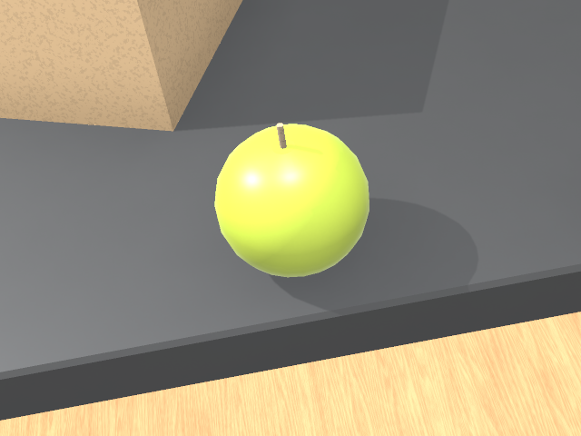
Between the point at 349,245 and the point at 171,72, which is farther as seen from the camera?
the point at 171,72

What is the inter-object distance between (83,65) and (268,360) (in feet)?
0.549

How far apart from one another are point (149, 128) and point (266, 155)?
0.414 feet

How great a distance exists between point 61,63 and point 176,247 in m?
0.113

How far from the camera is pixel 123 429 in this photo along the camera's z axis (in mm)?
1086

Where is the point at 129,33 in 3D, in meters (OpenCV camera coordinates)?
(-0.072, -0.082, 0.385)

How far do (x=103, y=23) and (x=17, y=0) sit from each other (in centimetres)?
4.1

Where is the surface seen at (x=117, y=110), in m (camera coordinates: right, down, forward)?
(-0.084, -0.053, 0.421)

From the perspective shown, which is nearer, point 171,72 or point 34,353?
point 34,353

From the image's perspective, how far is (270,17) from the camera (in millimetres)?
483

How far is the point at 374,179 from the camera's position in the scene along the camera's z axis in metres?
0.381

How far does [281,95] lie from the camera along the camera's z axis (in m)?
0.431

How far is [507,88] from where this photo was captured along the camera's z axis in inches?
16.30

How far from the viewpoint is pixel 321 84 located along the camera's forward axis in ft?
1.425

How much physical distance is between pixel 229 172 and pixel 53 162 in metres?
0.131

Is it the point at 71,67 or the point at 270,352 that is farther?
the point at 71,67

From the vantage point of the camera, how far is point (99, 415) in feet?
3.624

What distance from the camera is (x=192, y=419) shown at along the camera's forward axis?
42.68 inches

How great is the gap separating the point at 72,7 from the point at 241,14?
12.9 centimetres

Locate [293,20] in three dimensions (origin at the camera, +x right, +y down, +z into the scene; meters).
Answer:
(0.002, -0.109, 0.478)

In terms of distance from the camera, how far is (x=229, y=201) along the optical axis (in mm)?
319
